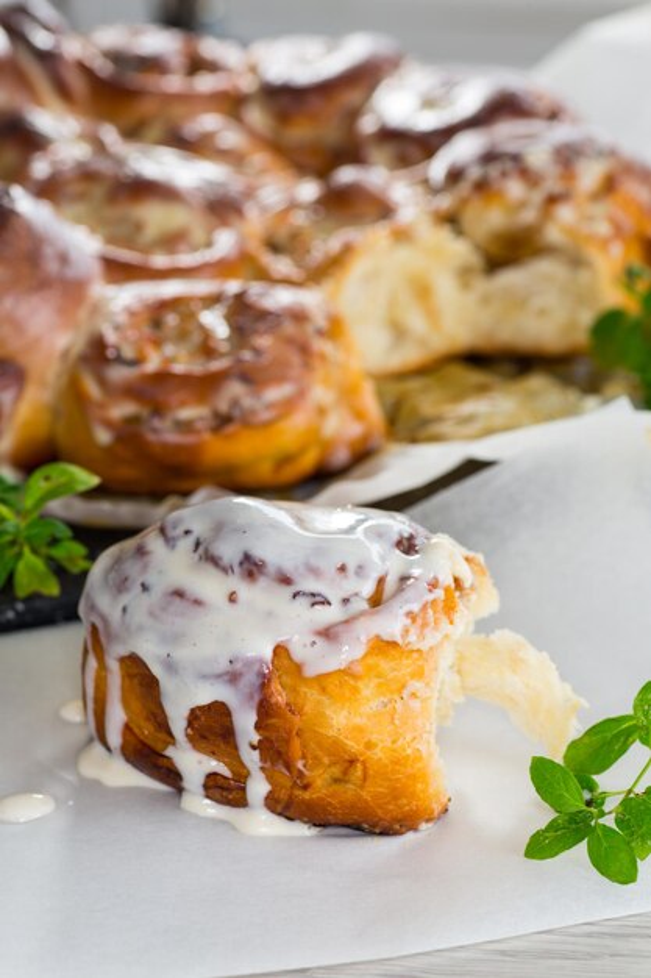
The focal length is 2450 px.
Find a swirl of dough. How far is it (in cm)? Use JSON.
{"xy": [213, 388], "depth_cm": 61.7}
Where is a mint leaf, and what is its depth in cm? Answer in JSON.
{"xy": [55, 485], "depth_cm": 57.6}
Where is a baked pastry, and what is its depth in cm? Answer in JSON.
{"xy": [297, 661], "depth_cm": 50.0}
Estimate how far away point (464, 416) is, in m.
0.677
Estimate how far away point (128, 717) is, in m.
0.521
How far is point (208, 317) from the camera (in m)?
0.639
